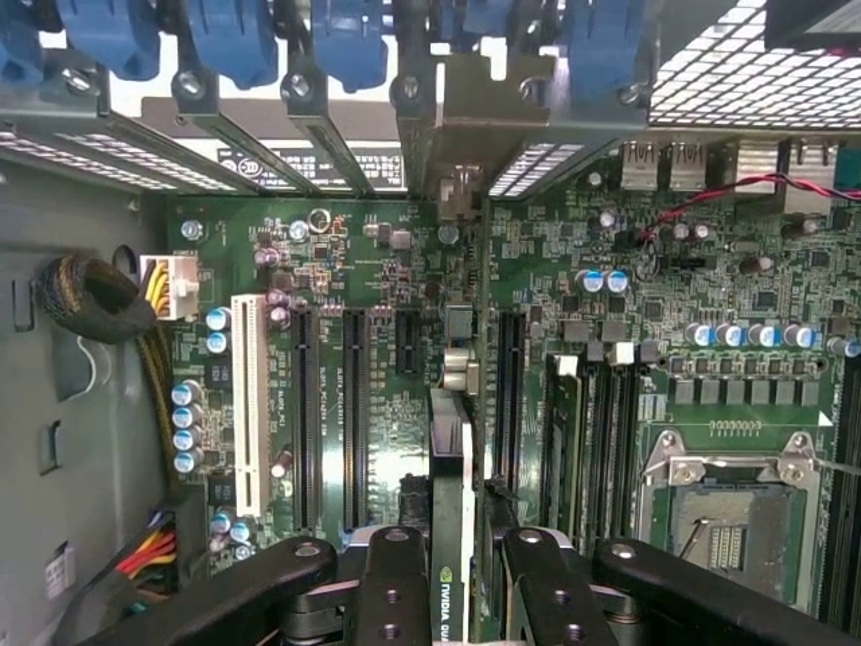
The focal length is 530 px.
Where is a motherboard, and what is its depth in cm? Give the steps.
Pixel: (643, 373)
Edges: (175, 423), (846, 397)
Span in the image = sqrt((846 - 175)^2 + (423 - 397)^2) = 672 px
Actual span: about 27.2 cm
Distance from the camera = focal length * actual span / span in the image = 530 * 27.2 / 672 = 21.5 cm
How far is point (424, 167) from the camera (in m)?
0.148
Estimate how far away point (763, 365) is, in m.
0.214
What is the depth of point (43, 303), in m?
0.146
